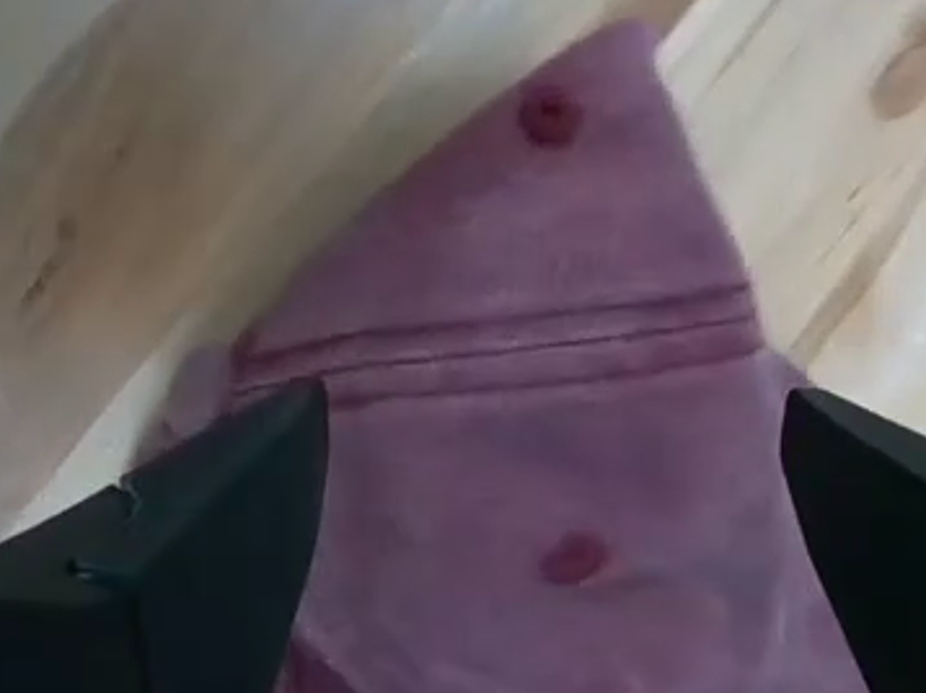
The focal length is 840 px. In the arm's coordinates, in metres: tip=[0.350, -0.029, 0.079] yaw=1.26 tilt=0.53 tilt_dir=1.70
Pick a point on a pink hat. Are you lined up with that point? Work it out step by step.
Pink hat: at (567, 596)
Going straight down, the gripper lands at: (536, 409)
Error right in the picture ~ 0.007 m
Error up in the picture ~ -0.030 m
Picture right, in the arm's axes = (cos(yaw), sin(yaw)) = (cos(1.26), sin(1.26)) = (0.306, 0.952)
Picture up, in the arm's axes = (-sin(yaw), cos(yaw)) = (-0.952, 0.306)
Move = error right * picture right + error up * picture up = 0.007 * (0.306, 0.952) + (-0.030) * (-0.952, 0.306) = (0.031, -0.003) m
Goal = tip + move = (0.350, -0.029) + (0.031, -0.003) = (0.381, -0.032) m
Distance to move = sqrt(0.031**2 + (-0.003)**2) = 0.031 m
Lined up (within 0.02 m)? 0.031 >= 0.02, so no
